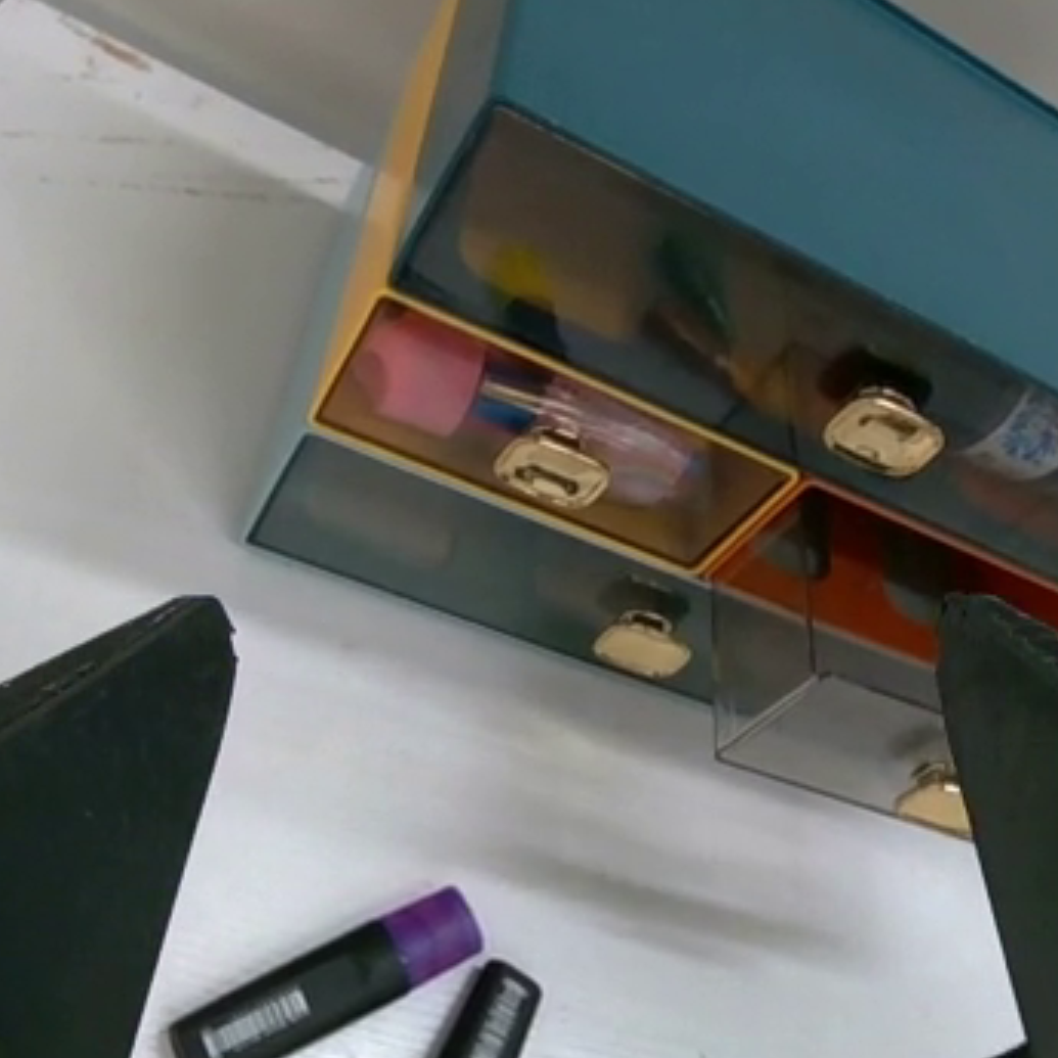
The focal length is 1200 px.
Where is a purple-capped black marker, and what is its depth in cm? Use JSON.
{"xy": [363, 970], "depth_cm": 39.0}
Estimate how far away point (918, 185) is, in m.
0.440
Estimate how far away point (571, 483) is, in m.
0.427
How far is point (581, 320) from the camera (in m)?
0.385
